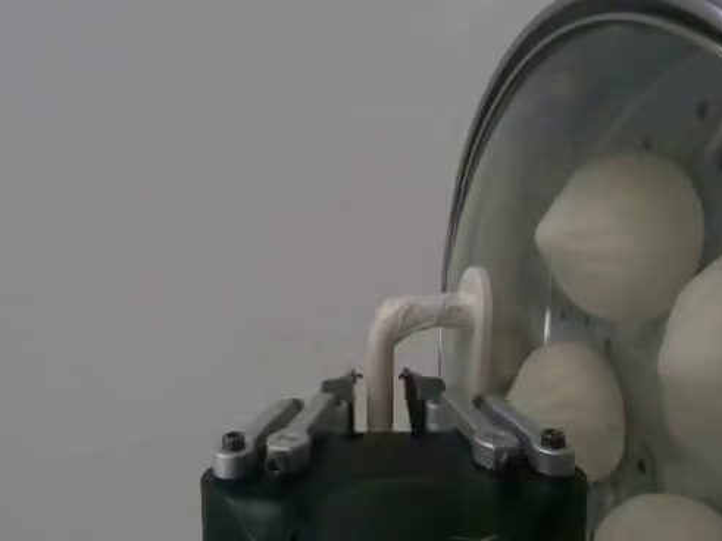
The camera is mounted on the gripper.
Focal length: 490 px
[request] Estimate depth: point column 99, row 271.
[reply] 45.8 cm
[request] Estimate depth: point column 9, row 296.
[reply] 44.8 cm
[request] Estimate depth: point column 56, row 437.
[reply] 45.3 cm
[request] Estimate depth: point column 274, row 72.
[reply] 47.7 cm
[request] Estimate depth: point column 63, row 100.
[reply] 45.7 cm
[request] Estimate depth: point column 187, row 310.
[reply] 46.8 cm
